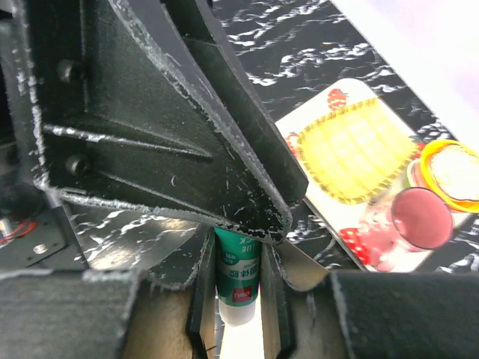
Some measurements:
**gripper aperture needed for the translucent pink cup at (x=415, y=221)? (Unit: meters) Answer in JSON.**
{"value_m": 0.079}

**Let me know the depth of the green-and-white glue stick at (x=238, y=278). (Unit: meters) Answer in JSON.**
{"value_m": 0.120}

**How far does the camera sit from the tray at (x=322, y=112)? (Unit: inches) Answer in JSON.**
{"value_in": 22.5}

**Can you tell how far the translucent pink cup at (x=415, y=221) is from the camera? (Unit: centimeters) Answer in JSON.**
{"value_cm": 41.2}

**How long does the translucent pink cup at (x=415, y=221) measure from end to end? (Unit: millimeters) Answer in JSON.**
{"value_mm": 132}

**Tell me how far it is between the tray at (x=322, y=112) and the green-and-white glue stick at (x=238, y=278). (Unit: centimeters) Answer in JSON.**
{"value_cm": 51.0}

